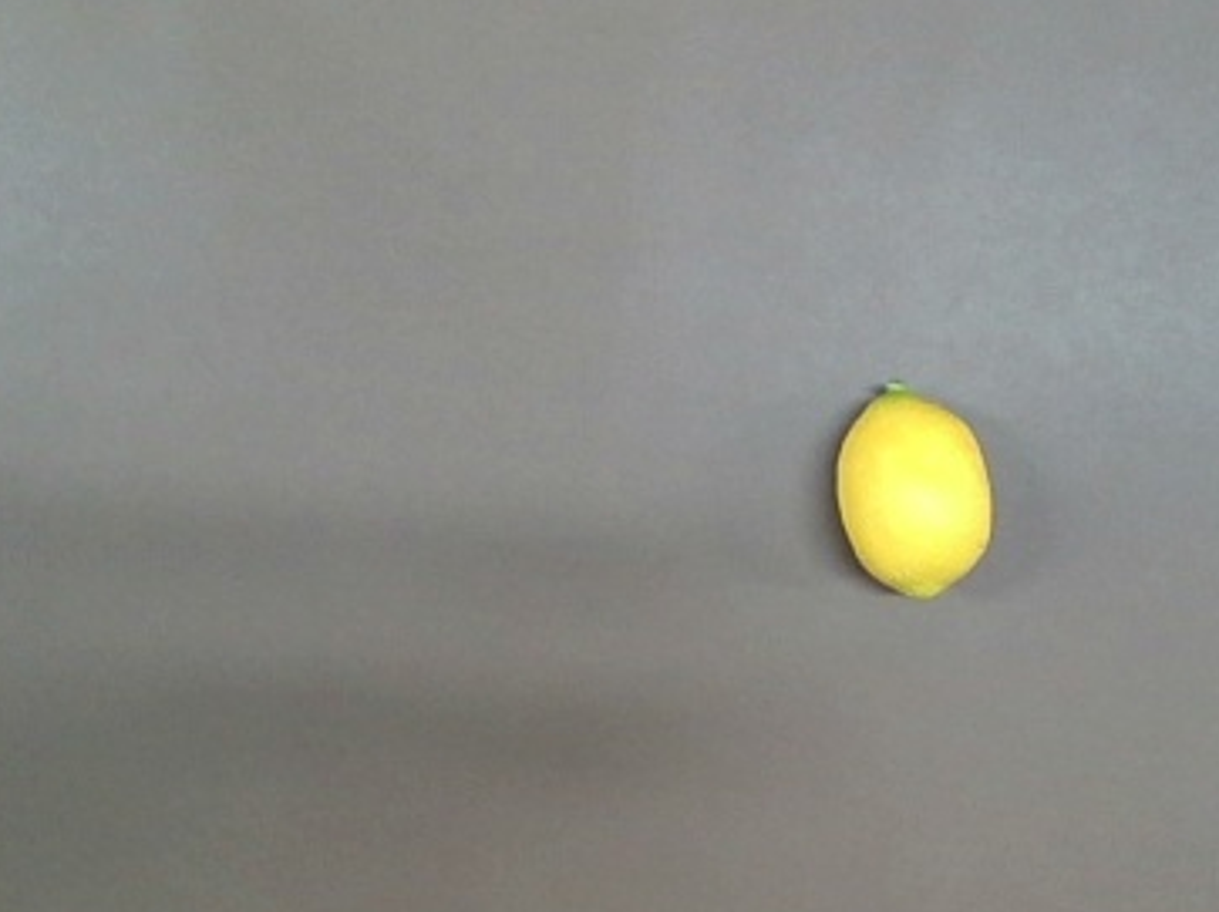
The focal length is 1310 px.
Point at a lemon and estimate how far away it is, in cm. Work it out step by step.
Position in the image: (914, 493)
Endpoints: (850, 430), (978, 559)
Size in pixels = √((978 - 850)² + (559 - 430)²) = 182 px
Physical size ≈ 7.7 cm
Depth = focal length · physical size / size in pixels = 1310 · 7.7 / 182 = 55.4 cm
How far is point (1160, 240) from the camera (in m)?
0.576
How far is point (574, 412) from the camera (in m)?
0.591
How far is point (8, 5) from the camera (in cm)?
57.5
